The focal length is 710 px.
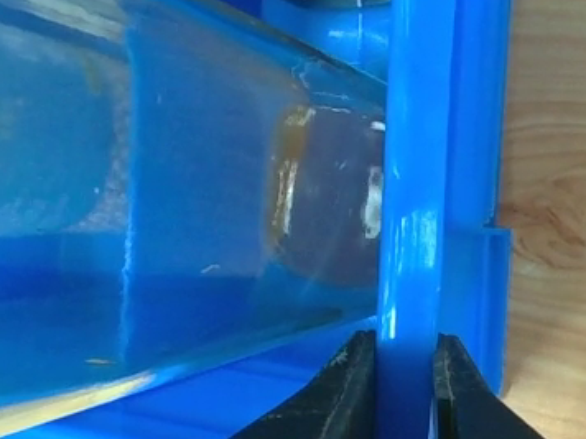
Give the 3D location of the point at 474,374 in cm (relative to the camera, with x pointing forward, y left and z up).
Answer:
(11.3, -3.0, -2.6)

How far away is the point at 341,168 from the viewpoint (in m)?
0.189

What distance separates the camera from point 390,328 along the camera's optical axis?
0.126 m

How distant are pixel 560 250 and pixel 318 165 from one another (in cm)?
7.2

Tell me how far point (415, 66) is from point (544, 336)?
0.344 feet

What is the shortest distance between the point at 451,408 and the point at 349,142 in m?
0.103

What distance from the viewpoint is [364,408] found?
0.368 ft

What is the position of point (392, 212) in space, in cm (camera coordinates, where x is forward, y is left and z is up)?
(12.7, -1.8, 0.1)

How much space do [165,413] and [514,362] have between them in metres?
0.097

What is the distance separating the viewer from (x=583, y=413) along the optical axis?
18.8cm

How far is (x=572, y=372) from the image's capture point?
0.621 ft

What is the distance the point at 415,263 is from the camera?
0.125m

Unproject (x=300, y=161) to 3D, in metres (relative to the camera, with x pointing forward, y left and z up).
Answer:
(0.183, -0.003, 0.014)

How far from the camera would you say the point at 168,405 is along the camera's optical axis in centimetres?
18.9

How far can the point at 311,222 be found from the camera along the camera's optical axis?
0.188 m

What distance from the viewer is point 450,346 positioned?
12.8 cm
